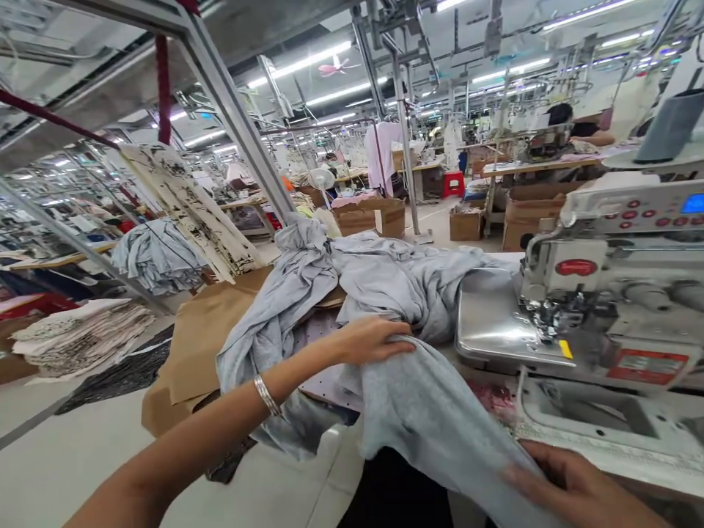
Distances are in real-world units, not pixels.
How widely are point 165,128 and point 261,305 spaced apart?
20.06 inches

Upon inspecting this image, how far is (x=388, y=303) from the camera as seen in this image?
0.370 metres

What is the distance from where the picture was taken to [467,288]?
1.237ft

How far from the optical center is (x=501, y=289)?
0.358 metres

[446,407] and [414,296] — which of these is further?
[414,296]

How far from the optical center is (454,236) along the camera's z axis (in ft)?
7.118

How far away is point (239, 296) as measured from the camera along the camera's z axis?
664 mm

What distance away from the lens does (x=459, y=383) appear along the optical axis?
27.5 centimetres

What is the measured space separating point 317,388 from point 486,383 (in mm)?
258

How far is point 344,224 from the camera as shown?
218.9 centimetres

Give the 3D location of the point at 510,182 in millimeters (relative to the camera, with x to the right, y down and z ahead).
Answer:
(1285, -868, 1800)

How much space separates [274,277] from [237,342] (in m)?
0.226

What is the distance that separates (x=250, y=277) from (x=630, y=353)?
31.03 inches

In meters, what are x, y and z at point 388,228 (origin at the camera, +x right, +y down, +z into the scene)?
(0.343, -0.436, 2.144)

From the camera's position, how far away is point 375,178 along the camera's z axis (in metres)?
3.116

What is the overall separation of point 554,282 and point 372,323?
8.52 inches

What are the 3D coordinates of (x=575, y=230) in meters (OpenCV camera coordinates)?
(0.215, -0.043, 0.209)

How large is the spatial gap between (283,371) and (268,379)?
0.019 metres

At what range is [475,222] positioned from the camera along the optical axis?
2010 mm
